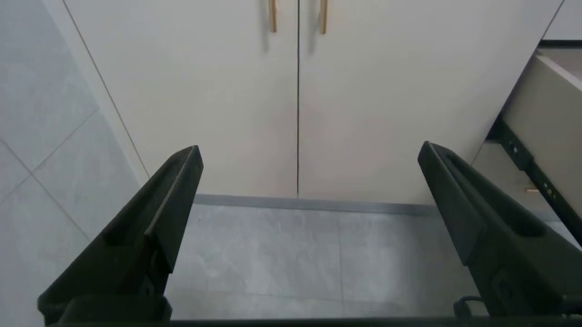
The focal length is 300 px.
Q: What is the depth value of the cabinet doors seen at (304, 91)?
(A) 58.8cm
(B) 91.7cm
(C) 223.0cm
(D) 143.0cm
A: (A)
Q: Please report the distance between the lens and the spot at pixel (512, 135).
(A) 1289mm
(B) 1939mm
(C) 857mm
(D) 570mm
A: (D)
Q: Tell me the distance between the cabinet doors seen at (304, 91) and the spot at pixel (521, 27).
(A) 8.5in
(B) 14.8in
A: (B)
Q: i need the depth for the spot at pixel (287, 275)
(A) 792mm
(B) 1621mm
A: (A)
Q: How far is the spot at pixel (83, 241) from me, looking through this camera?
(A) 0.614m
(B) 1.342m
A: (A)
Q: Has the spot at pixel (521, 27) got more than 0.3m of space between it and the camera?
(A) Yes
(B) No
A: (A)
